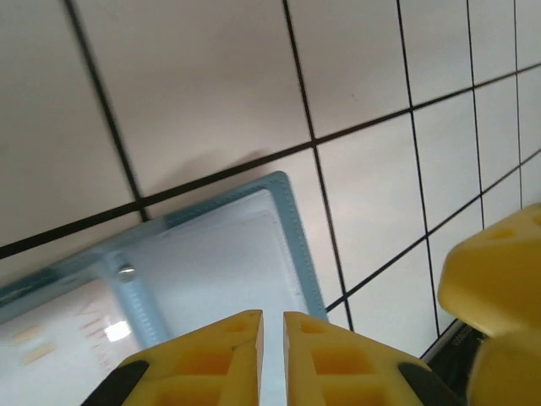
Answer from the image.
Prompt: Can you tell how far the holder at pixel (211,254) is from the camera? No need to be exact. Tell me briefly.
Response: It's roughly 15 centimetres from the lens.

Prompt: Which of the spot at pixel (289,194) or the spot at pixel (506,205) is the shorter distance from the camera? Tell me briefly.
Response: The spot at pixel (289,194) is nearer.

Prompt: Give me the depth of the spot at pixel (129,125). No need to be exact. Tell me briefly.
Response: 13 centimetres, roughly.

Prompt: For my depth test, please say which of the spot at pixel (121,208) and the spot at pixel (303,281) is the farther object. Tell me briefly.
Response: the spot at pixel (303,281)

Prompt: How far is the spot at pixel (361,133) from where the picture was taken? No need to be exact. Tell me briefly.
Response: About 21 centimetres from the camera.

Prompt: What distance is the spot at pixel (483,172) from the camera at? No need to be exact. Tell me briefly.
Response: Depth: 32 centimetres.

